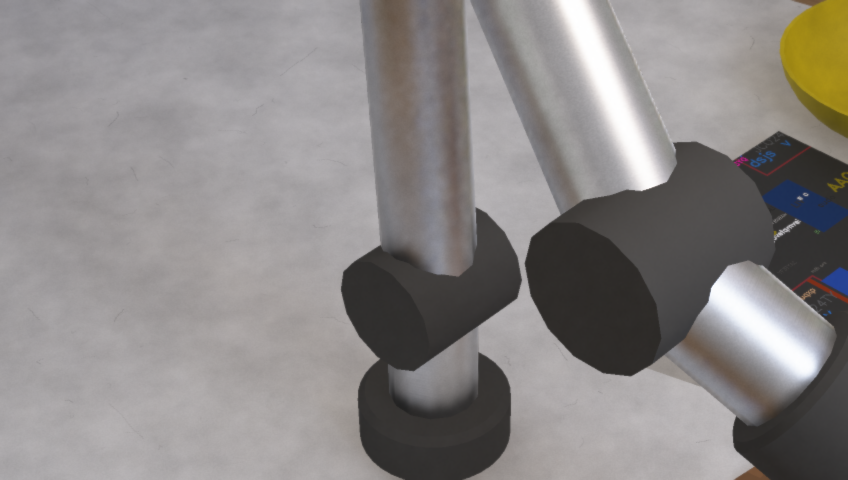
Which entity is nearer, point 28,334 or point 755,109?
point 28,334

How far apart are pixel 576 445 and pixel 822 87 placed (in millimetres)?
396

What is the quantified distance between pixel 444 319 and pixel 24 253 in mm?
358

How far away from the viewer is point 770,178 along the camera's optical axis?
109.0 cm

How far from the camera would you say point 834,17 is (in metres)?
1.210

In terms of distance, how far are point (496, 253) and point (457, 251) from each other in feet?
0.104

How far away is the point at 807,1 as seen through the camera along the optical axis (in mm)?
2909

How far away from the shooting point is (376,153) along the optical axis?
0.806 metres

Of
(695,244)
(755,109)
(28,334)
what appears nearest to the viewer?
(695,244)

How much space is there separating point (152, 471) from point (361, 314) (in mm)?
154

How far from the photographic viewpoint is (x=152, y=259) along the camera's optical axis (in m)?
1.062

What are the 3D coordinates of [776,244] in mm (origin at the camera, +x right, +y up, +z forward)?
(218, -3, 1034)

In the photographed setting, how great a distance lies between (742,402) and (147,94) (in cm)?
70.0

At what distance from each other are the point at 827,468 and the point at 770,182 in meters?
0.505

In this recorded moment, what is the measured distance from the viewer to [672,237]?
0.591m

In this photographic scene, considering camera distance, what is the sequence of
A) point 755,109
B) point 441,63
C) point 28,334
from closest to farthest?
point 441,63 → point 28,334 → point 755,109

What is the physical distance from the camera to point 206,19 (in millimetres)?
1301

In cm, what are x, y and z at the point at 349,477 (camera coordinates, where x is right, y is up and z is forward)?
(-4.0, -12.8, 90.6)

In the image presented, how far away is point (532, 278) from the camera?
2.046ft

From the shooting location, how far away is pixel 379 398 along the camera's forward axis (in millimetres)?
904

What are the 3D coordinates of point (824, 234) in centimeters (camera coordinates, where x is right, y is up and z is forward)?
(24.9, 0.3, 104.1)

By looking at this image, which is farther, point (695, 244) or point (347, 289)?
point (347, 289)

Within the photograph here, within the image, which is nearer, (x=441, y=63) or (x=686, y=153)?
(x=686, y=153)
